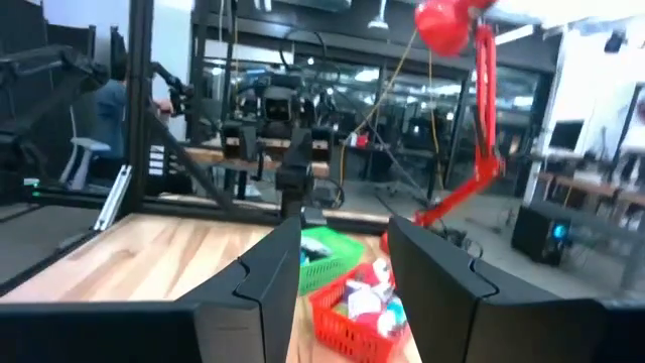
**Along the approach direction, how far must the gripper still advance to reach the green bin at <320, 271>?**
About 337 mm.

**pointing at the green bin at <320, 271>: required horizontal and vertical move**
Left 13 mm, down 259 mm.

